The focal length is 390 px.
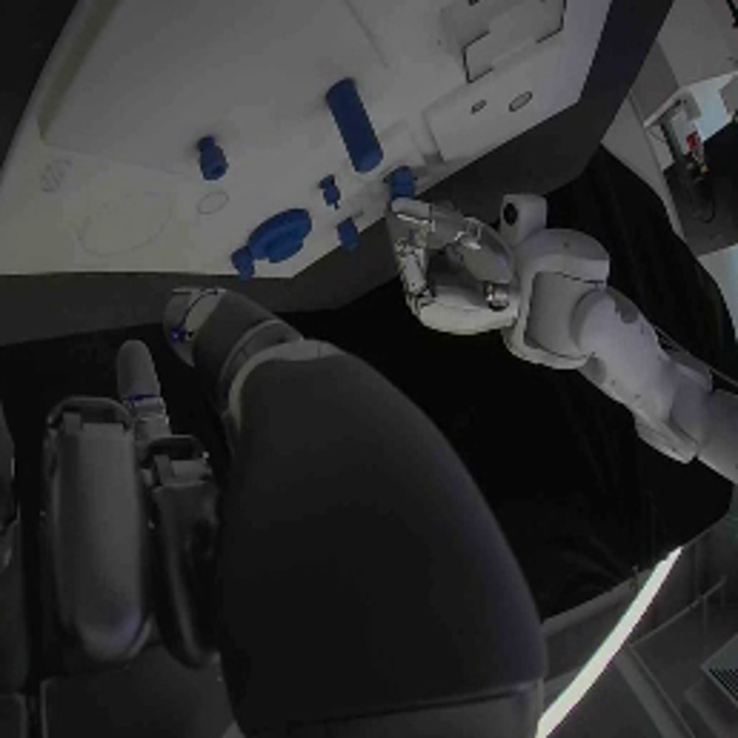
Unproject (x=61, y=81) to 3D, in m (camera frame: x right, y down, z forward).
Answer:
(-0.101, -0.088, 0.092)

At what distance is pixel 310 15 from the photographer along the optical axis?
13.1 cm

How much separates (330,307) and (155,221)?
68.5cm

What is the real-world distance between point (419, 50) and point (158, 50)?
0.506 ft

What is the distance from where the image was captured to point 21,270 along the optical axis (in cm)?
16.6

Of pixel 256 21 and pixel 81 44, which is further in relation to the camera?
pixel 256 21

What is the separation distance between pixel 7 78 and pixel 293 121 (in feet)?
0.449

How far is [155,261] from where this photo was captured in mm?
266

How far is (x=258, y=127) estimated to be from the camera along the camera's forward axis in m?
0.175

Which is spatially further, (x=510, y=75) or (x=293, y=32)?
(x=510, y=75)

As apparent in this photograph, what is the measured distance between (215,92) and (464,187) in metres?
0.420

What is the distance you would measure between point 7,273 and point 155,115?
13.9 centimetres

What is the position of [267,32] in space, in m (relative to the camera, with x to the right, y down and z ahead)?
(-0.031, -0.106, 0.127)

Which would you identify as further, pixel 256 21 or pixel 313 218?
pixel 313 218

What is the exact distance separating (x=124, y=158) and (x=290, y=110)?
0.274 ft

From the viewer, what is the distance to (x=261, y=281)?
47.0 cm

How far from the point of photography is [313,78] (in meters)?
0.165

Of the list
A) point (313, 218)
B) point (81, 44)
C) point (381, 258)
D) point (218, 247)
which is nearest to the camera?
point (81, 44)

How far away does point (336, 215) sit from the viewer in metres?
0.381

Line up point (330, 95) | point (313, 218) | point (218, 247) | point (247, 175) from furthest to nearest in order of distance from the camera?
point (313, 218) → point (218, 247) → point (247, 175) → point (330, 95)

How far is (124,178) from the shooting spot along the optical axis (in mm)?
166

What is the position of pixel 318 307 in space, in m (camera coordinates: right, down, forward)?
(-0.106, -0.108, 0.835)

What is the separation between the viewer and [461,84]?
25.8cm
